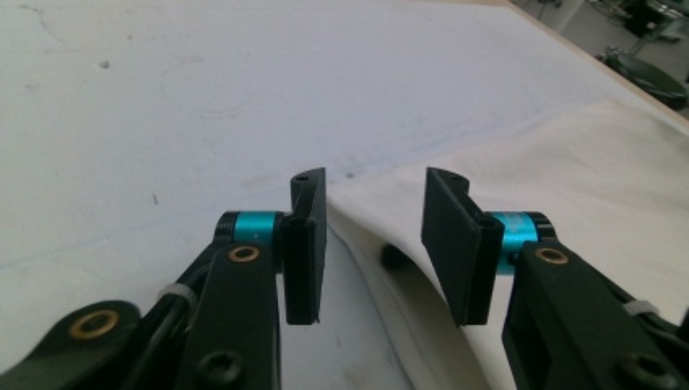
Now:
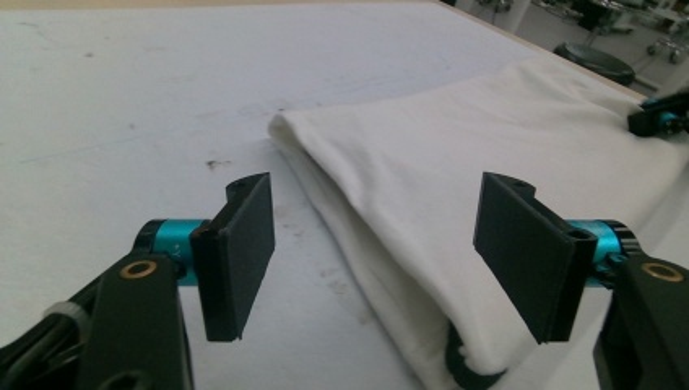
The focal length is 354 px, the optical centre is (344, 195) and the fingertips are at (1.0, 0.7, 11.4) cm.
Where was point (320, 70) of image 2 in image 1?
[394, 108]
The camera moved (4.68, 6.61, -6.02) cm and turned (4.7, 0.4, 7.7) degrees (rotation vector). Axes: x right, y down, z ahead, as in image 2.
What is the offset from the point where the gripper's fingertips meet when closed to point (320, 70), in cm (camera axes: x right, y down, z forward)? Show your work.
Match in image 1: (394, 108)
Lens distortion: small
Corrected for the turn = (394, 108) rotated by (-4.7, -0.4, -7.7) degrees = (381, 133)
Parallax in y = 133 - 70 = 63 px
Pixels from centre = 133 - 195 = -62 px
Depth = (focal length · move down - pixels from centre · move ahead) / parallax = (354 · 6.61 - (-62) · (-6.02)) / 63 = (2339.94 - 373.24) / 63 = 1966.7 / 63 = 31.2 cm
Right of the camera = (x - centre x) · depth / focal length = (320 - 344) · 31.2 / 354 = -2.1 cm
Down from the camera = (y - centre y) · depth / focal length = (70 - 195) · 31.2 / 354 = -11.0 cm
Offset = (right, down, depth) - fingertips = (-2.1, -11.0, 31.2) - (1.0, 0.7, 11.4) = (-3.1, -11.7, 19.8) cm
Would the fingertips close on that exact spot? no
